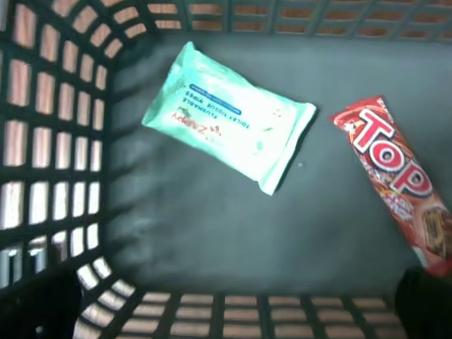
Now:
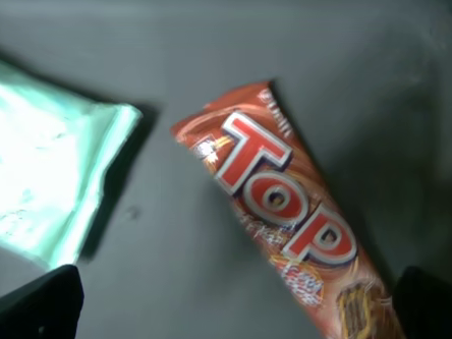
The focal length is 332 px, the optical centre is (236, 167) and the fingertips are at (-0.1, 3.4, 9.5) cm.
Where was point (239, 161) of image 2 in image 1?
[367, 134]
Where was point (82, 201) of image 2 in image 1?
[284, 152]
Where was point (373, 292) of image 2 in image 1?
[443, 215]
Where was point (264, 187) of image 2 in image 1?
[380, 148]
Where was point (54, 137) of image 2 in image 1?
[276, 117]
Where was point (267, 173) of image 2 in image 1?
[382, 141]
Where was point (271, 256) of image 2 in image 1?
[382, 189]
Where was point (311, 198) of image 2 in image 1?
[406, 155]
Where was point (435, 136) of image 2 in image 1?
out of view
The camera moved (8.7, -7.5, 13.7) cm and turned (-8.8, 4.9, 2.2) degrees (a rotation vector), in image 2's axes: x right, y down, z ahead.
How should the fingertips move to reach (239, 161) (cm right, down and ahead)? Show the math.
Match in image 1: (367, 134)
Lens distortion: small
With the camera's turn undone = (367, 134) rotated by (8.8, -4.9, -2.2) degrees = (336, 79)
Parallax in x = 336 − 239 = 97 px
Pixels from centre = 336 − 236 = 100 px
Depth = (focal length × move right − pixels from centre × move ahead) / parallax = (332 × 8.7 − 100 × 13.7) / 97 = (2888.4 − 1370) / 97 = 1518.4 / 97 = 15.7 cm
Right of the camera = (x − centre x) × depth / focal length = (239 − 236) × 15.7 / 332 = 0.1 cm
Down from the camera = (y − centre y) × depth / focal length = (161 − 167) × 15.7 / 332 = -0.3 cm
From the fingertips = (right, down, depth) − fingertips = (0.1, -0.3, 15.7) − (-0.1, 3.4, 9.5) = (0.2, -3.7, 6.2) cm
Between the fingers? no
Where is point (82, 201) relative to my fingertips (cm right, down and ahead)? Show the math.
Match in image 1: (284, 152)
Lens distortion: small
With the camera's turn undone = (284, 152) rotated by (8.8, -4.9, -2.2) degrees = (254, 99)
Parallax in x = 254 − 82 = 172 px
Pixels from centre = 254 − 236 = 18 px
Depth = (focal length × move right − pixels from centre × move ahead) / parallax = (332 × 8.7 − 18 × 13.7) / 172 = (2888.4 − 246.6) / 172 = 2641.8 / 172 = 15.4 cm
Right of the camera = (x − centre x) × depth / focal length = (82 − 236) × 15.4 / 332 = -7.1 cm
Down from the camera = (y − centre y) × depth / focal length = (201 − 167) × 15.4 / 332 = 1.6 cm
From the fingertips = (right, down, depth) − fingertips = (-7.1, 1.6, 15.4) − (-0.1, 3.4, 9.5) = (-7.0, -1.8, 5.9) cm
Between the fingers? no
